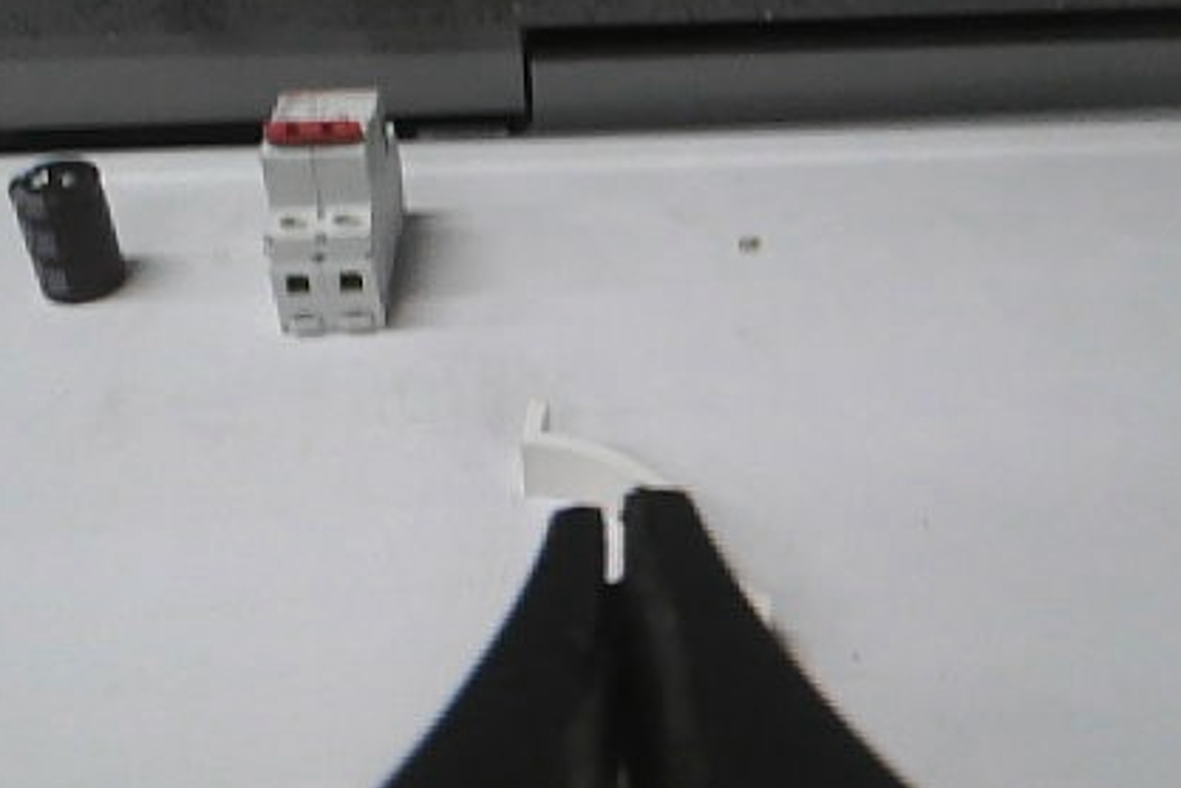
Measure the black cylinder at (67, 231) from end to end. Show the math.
Physical span ≈ 5.0 cm
Endpoints: (48, 163), (87, 299)
Apparent span = √((87 - 48)² + (299 - 163)²) = 141 px
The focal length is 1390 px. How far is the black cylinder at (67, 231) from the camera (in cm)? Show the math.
Distance from the camera = focal length × physical span / apparent span = 1390 × 5.0 / 141 = 49.3 cm
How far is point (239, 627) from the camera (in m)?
0.375
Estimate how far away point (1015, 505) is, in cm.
40.3
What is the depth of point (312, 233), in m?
0.458
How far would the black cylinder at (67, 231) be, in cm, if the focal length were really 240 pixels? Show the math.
Distance from the camera = focal length × physical span / apparent span = 240 × 5.0 / 141 = 8.5 cm
